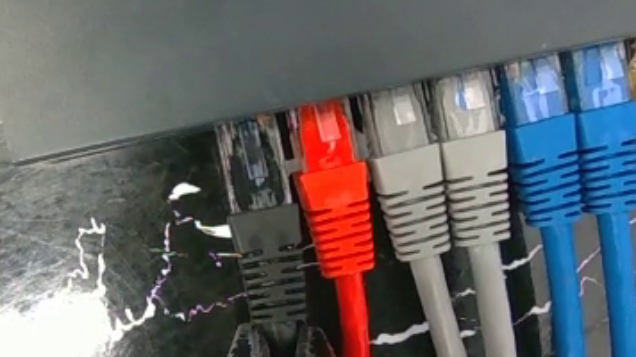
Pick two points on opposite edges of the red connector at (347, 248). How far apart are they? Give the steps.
Physical size ≈ 1.1 cm
Opposite edges: (317, 251), (372, 246)
Apparent size = sqrt((372 - 317)^2 + (251 - 246)^2) = 55 px
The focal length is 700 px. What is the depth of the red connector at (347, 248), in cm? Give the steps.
Distance from the camera = focal length * physical size / apparent size = 700 * 1.1 / 55 = 14.0 cm
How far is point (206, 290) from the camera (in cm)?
15.1
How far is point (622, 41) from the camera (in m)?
0.137
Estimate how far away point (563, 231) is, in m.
0.145
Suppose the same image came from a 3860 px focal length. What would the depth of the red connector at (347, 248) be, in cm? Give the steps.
Distance from the camera = focal length * physical size / apparent size = 3860 * 1.1 / 55 = 77.2 cm
